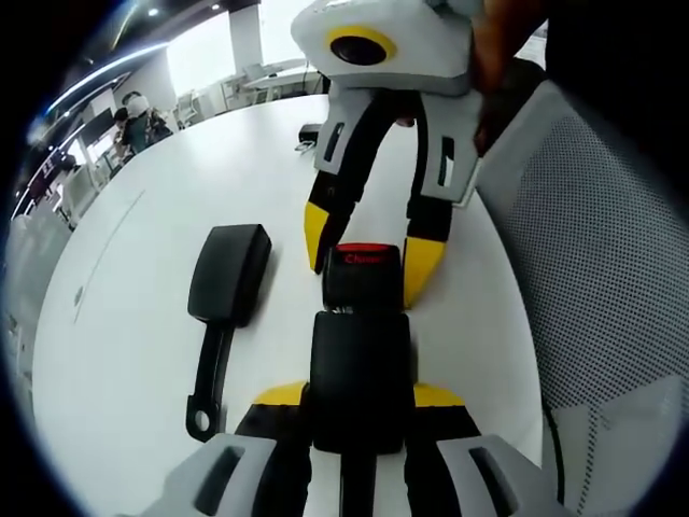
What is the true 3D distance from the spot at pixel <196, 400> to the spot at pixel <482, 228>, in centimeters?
Estimated: 27.6 centimeters.
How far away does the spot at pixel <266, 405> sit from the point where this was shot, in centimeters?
About 7.9 centimeters from the camera.
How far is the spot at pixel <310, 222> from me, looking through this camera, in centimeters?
Roughly 14.7 centimeters from the viewpoint.
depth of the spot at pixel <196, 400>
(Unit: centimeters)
It's about 10.5 centimeters away.
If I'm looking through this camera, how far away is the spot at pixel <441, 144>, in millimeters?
Approximately 98 millimeters.
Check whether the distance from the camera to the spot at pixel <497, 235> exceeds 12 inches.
No.
